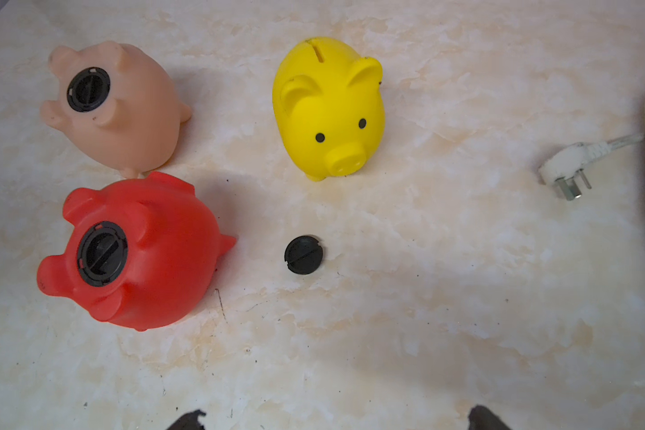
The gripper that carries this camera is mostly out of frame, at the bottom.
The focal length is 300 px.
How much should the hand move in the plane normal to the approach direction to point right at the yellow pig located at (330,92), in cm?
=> 0.5 centimeters left and 9.1 centimeters up
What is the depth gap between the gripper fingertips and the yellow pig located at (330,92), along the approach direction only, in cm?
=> 19.8 centimeters
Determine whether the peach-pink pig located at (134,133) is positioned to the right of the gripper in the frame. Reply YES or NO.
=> NO
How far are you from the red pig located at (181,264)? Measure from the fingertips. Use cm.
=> 18.0 centimeters
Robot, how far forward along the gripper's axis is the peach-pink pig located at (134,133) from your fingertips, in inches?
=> 9.5 inches
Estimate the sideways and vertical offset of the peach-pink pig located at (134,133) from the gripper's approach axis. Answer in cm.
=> 19.3 centimeters left and 5.8 centimeters up
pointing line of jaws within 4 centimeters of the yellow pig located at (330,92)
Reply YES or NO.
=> NO
